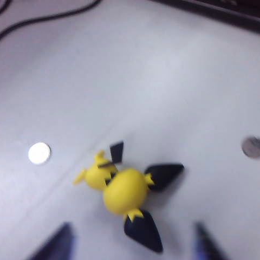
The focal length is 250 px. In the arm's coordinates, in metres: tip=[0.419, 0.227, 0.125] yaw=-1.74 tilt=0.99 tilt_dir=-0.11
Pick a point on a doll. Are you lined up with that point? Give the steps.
Doll: pixel (122, 186)
Spot straight below the gripper: (154, 233)
Gap right in the picture: about -0.021 m
Gap up in the picture: about 0.028 m
Picture right, in the arm's axes = (cos(yaw), sin(yaw)) = (cos(-1.74), sin(-1.74)) = (-0.168, -0.986)
Picture up, in the arm's axes = (-sin(yaw), cos(yaw)) = (0.986, -0.168)
Move = gap right * picture right + gap up * picture up = -0.021 * (-0.168, -0.986) + 0.028 * (0.986, -0.168) = (0.031, 0.016) m
Goal = tip + move = (0.419, 0.227) + (0.031, 0.016) = (0.450, 0.243) m
Distance to move = sqrt(0.031^2 + 0.016^2) = 0.035 m
Lined up (within 0.02 m)? 0.035 >= 0.02, so no
